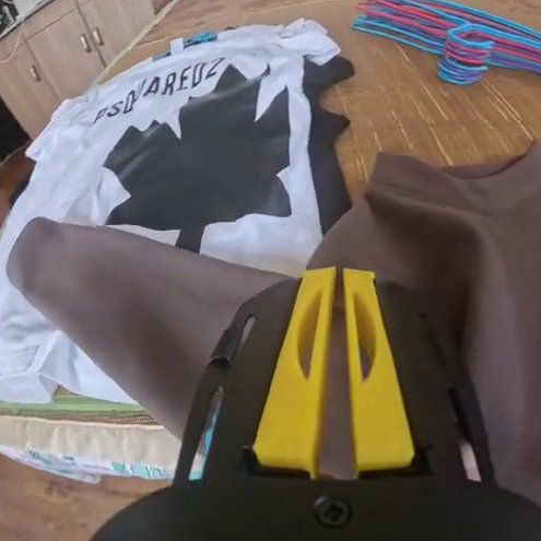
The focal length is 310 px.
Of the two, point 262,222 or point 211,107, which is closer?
point 262,222

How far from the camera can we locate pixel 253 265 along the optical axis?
0.276 metres

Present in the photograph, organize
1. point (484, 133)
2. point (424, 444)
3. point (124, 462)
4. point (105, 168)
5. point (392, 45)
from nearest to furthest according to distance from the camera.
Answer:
point (424, 444) < point (124, 462) < point (484, 133) < point (105, 168) < point (392, 45)

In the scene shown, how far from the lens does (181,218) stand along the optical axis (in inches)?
12.77

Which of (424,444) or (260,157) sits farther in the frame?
(260,157)

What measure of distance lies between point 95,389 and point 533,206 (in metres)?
0.461

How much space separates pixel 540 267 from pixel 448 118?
247 mm

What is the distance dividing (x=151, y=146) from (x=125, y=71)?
1.555ft

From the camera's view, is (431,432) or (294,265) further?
(294,265)

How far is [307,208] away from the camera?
293 millimetres

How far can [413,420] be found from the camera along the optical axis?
0.062 meters

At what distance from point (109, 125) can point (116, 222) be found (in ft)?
0.955

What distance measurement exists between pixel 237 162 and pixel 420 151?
0.694ft

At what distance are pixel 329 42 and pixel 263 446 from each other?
0.523 metres

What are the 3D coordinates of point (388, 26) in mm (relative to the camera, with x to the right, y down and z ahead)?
(210, -499, 477)

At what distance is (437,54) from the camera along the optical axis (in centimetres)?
42.4

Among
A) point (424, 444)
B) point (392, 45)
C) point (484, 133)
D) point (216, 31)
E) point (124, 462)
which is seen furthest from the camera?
point (216, 31)

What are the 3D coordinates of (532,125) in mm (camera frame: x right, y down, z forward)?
(357, -212, 297)

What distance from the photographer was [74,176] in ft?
1.457

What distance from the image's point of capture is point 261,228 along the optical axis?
11.47 inches

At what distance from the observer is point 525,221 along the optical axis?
224 millimetres

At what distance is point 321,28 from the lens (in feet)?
1.475

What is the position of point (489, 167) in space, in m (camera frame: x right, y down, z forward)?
(0.236, -0.117, 0.270)
